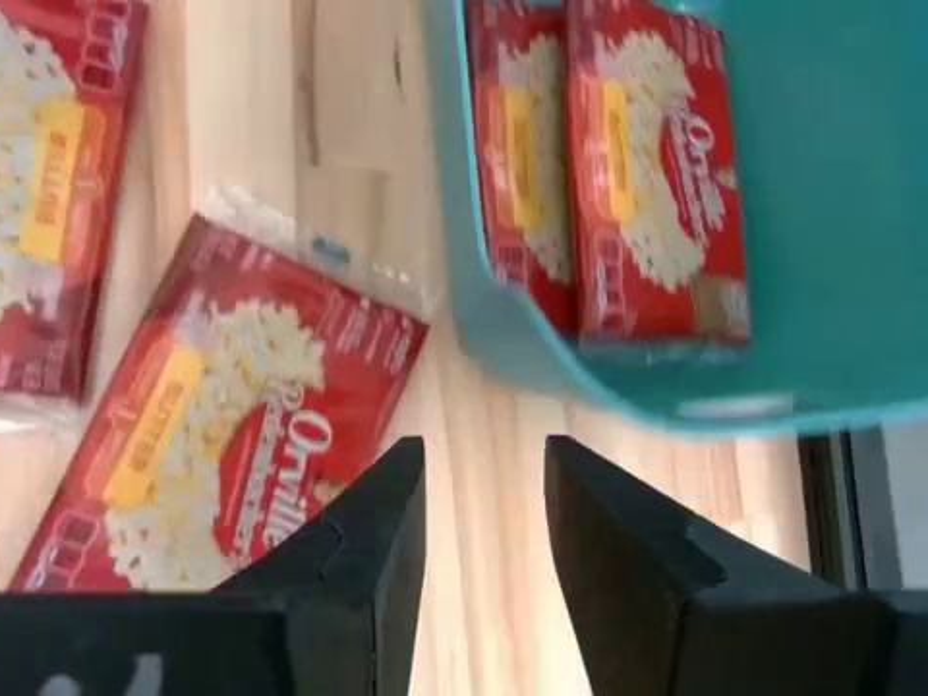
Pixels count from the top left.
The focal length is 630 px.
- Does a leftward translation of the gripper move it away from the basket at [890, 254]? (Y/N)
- Y
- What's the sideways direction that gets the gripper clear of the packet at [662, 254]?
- left
